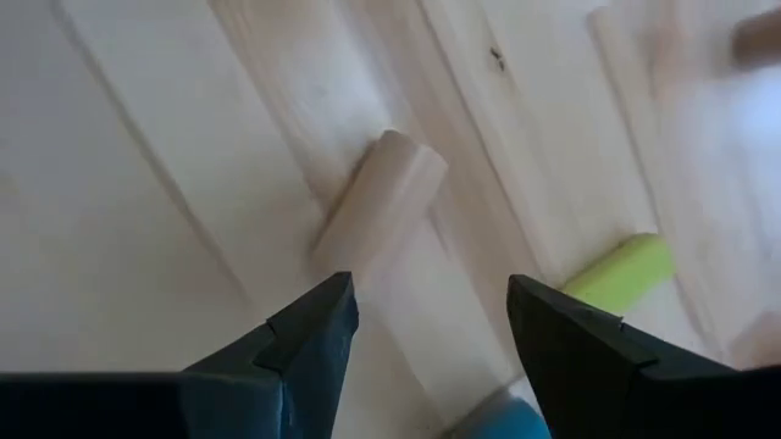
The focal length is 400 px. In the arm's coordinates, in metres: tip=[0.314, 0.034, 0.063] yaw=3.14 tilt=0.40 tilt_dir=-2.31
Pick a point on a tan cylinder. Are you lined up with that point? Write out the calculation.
Tan cylinder: at (380, 204)
Where the gripper would land: (389, 257)
Offset right in the picture ≈ -0.004 m
Offset up in the picture ≈ 0.021 m
Picture right, in the arm's axes = (cos(yaw), sin(yaw)) = (cos(3.14), sin(3.14)) = (-1.000, 0.002)
Picture up, in the arm's axes = (-sin(yaw), cos(yaw)) = (-0.002, -1.000)
Move = offset right × picture right + offset up × picture up = -0.004 × (-1.000, 0.002) + 0.021 × (-0.002, -1.000) = (0.004, -0.021) m
New position = tip + move = (0.314, 0.034) + (0.004, -0.021) = (0.318, 0.013) m
Distance to move = √(0.004² + (-0.021)²) = 0.021 m
Lined up (within 0.02 m)? 0.021 ≥ 0.02, so no
